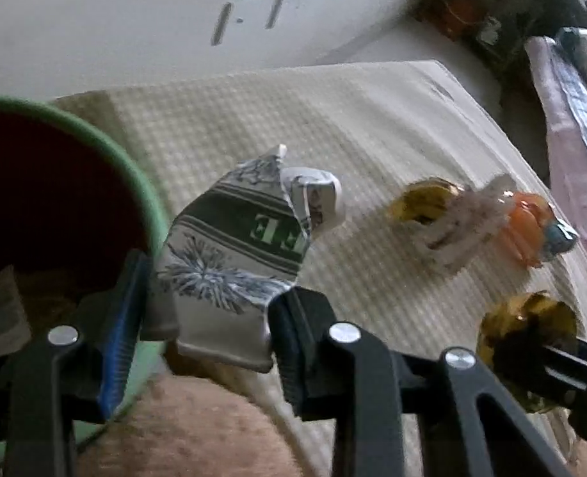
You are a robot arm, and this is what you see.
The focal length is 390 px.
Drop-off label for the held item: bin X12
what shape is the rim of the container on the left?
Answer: The rim is curved and looks round.
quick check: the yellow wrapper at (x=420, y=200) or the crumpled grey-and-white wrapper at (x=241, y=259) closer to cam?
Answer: crumpled grey-and-white wrapper
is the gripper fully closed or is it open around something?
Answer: It's partly open, with a crumpled wrapper between its fingers.
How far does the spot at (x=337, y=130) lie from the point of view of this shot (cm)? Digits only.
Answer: 37.5
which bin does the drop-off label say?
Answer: Bin X12
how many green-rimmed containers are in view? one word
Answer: One
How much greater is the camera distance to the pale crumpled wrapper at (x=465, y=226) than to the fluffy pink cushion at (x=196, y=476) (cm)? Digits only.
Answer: 16.4
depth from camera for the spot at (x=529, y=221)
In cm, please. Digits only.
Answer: 38.0
